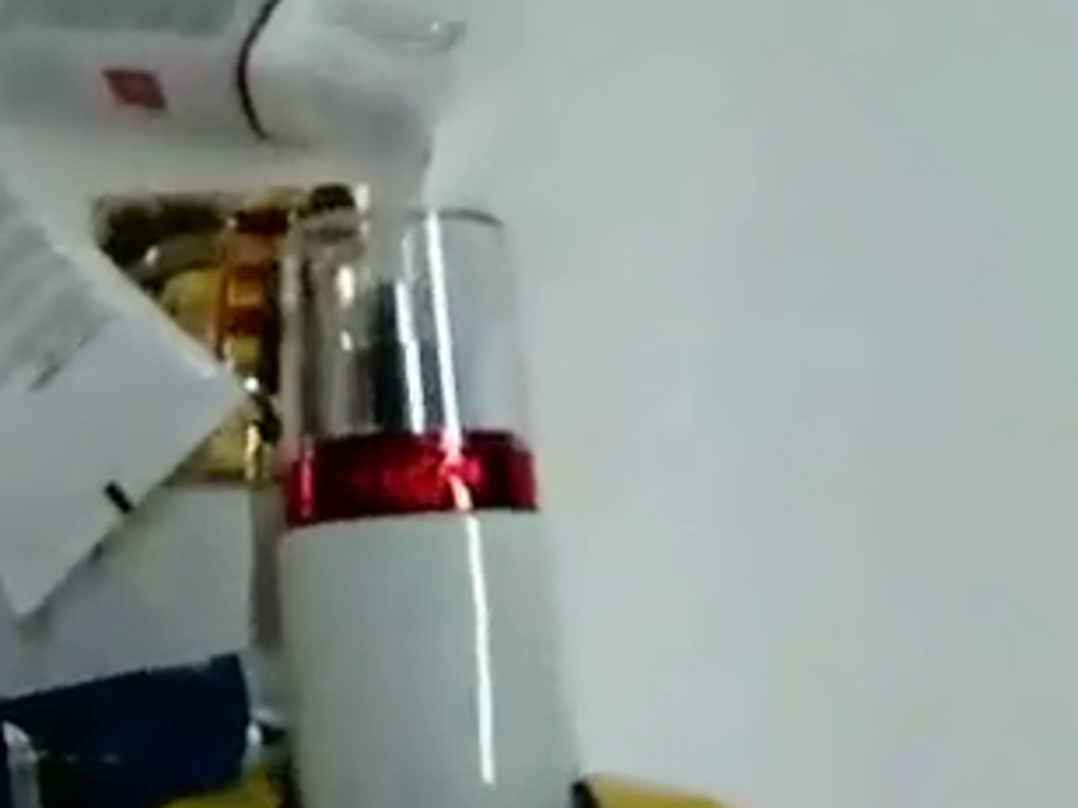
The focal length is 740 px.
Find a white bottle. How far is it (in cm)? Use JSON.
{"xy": [435, 757], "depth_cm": 8.8}
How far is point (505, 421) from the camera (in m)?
0.108
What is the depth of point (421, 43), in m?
0.132
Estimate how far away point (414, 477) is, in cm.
9.9
